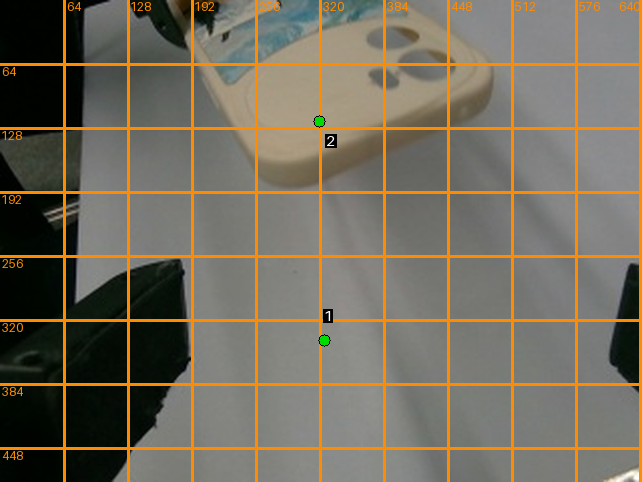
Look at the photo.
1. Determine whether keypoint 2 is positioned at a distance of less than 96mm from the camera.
no
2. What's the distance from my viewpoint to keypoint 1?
roughly 225mm
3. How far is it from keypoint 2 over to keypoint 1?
roughly 130mm
